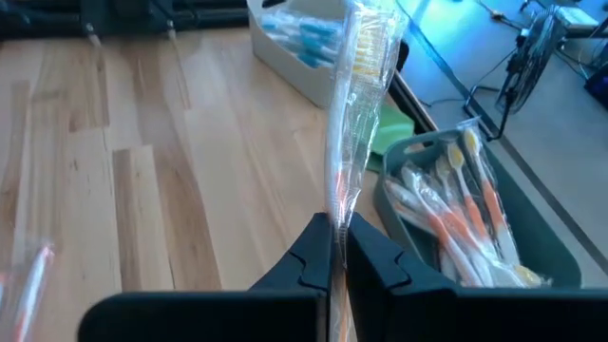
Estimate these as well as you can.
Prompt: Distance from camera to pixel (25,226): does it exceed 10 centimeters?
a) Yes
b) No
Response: a)

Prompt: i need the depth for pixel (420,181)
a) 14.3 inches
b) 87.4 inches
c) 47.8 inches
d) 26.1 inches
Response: a)

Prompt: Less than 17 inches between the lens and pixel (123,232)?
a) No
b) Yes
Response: b)

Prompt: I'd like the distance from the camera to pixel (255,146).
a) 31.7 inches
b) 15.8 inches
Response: b)

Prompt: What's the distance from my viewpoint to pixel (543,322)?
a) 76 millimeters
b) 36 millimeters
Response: b)

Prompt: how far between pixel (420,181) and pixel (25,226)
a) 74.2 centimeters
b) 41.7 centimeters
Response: b)

